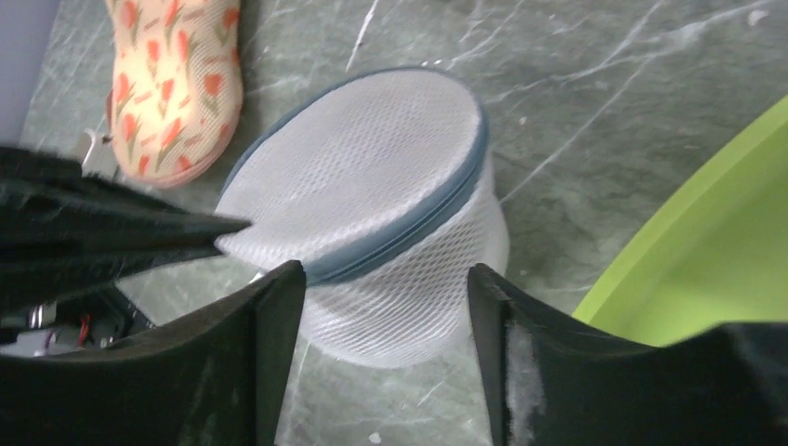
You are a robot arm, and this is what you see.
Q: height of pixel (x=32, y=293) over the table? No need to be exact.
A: 22 cm
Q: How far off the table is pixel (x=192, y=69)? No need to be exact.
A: 5 cm
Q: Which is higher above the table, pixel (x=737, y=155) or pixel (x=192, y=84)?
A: pixel (x=737, y=155)
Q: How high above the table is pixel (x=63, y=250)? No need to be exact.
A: 22 cm
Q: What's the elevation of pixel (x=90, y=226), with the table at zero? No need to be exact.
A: 21 cm
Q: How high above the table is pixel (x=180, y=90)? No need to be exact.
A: 4 cm
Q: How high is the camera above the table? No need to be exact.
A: 30 cm
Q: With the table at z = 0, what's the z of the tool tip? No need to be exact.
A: 16 cm
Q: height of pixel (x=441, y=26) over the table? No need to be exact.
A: 0 cm
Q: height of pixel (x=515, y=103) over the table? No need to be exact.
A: 0 cm
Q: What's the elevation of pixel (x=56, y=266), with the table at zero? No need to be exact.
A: 22 cm
